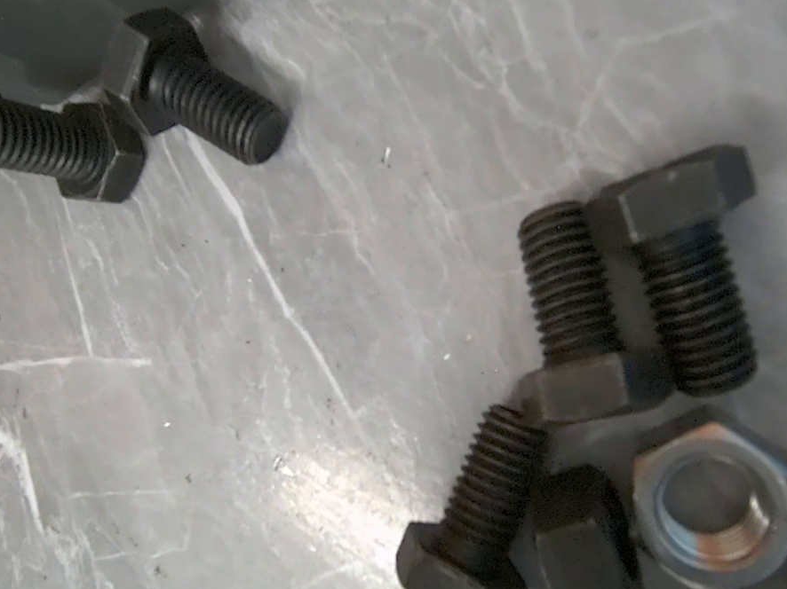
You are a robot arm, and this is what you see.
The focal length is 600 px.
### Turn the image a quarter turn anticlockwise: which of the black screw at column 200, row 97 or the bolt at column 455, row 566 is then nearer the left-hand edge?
the black screw

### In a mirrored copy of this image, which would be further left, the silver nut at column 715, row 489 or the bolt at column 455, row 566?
the silver nut

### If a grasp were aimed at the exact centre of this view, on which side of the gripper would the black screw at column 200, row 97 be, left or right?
left

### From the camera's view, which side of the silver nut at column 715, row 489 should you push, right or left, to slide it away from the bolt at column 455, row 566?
left

